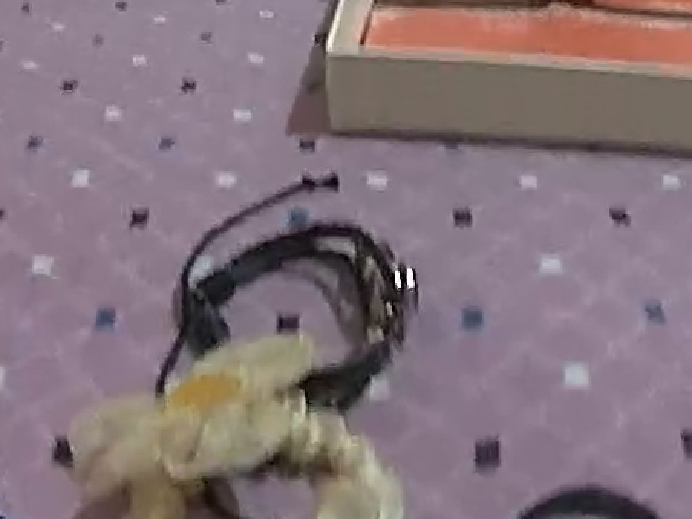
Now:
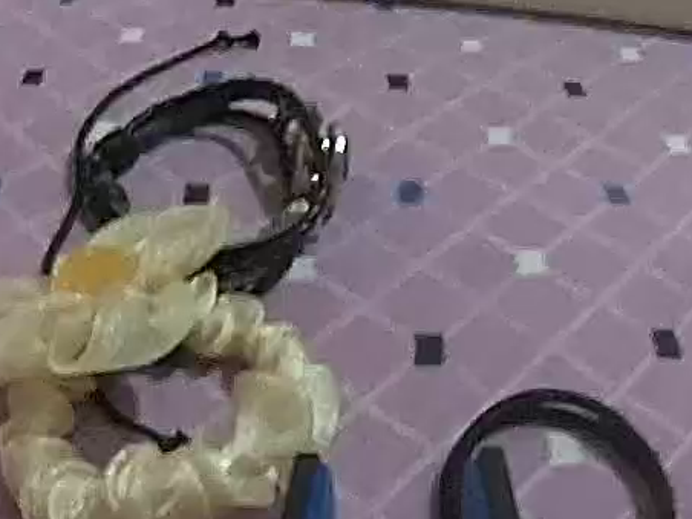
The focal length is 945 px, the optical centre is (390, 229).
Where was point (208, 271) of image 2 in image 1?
[299, 390]
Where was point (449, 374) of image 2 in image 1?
[503, 474]
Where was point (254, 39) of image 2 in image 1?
[335, 182]
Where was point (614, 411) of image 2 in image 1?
[644, 504]
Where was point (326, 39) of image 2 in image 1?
[399, 179]
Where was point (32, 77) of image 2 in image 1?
[138, 219]
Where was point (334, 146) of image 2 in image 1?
[406, 282]
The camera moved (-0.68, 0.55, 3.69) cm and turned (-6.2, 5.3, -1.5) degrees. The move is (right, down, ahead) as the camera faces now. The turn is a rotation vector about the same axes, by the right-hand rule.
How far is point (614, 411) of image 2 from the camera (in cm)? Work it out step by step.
Match in image 1: (644, 504)
Lens distortion: too large to triangulate
Depth ≈ 18.4 cm
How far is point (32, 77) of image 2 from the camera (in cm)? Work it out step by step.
Match in image 1: (138, 219)
Lens distortion: too large to triangulate
Depth ≈ 26.4 cm
